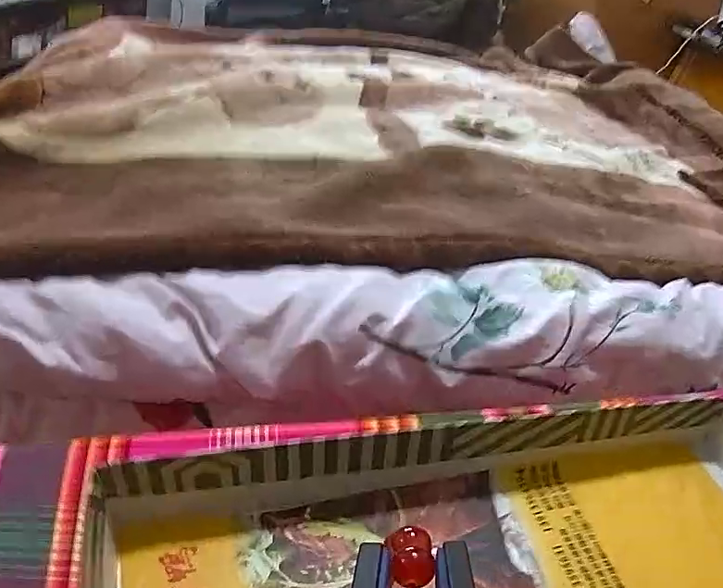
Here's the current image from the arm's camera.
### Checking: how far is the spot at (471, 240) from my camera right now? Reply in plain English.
Roughly 55.0 cm.

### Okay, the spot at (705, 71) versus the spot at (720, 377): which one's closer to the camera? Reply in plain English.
The spot at (720, 377) sits closer.

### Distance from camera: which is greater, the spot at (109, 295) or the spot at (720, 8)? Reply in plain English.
I'd go with the spot at (720, 8).

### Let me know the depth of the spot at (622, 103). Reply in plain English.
Looks like 138.7 cm.

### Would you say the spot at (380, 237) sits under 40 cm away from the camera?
no

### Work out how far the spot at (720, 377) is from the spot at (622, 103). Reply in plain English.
About 112.1 cm.

